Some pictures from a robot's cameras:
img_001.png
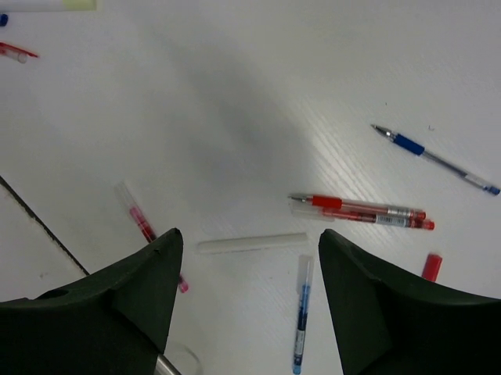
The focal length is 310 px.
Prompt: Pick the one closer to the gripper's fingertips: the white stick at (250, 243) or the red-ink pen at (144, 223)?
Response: white stick

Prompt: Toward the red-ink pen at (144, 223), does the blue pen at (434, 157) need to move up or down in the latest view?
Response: down

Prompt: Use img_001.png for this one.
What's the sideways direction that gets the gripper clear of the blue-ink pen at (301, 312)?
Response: left

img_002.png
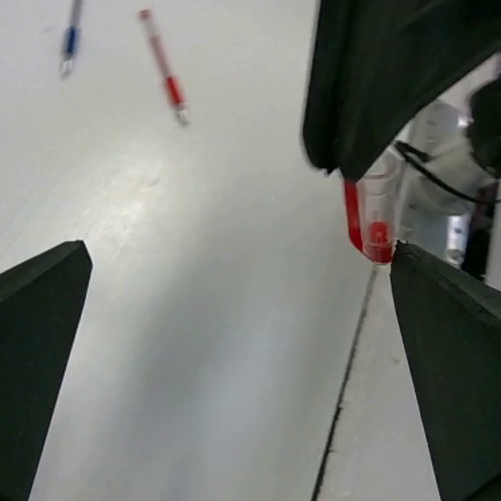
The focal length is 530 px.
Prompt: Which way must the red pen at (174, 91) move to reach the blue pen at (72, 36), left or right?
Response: left

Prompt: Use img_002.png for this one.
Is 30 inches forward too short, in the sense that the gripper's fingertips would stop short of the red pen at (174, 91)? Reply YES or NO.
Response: NO.

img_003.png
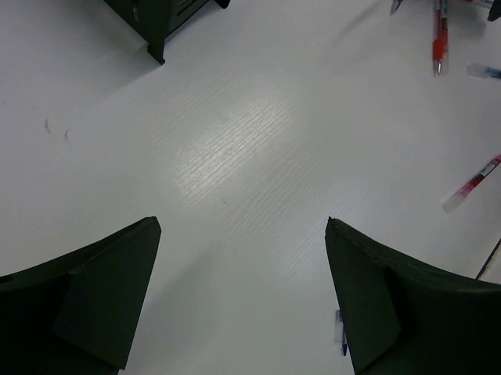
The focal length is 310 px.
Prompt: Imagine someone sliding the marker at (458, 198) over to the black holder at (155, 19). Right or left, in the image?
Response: left

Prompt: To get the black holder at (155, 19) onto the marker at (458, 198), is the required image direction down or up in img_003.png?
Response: down

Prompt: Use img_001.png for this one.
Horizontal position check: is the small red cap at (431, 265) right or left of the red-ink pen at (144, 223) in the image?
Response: right

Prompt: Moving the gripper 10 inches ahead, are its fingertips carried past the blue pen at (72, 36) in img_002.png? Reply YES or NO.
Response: NO.

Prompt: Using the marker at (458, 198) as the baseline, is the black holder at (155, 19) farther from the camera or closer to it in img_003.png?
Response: closer

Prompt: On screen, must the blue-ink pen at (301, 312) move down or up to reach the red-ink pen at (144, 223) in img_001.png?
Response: up

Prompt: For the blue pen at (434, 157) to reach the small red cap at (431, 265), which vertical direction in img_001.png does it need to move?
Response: down

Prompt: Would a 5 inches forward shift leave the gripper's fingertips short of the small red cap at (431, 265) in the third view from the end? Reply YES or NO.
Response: NO.

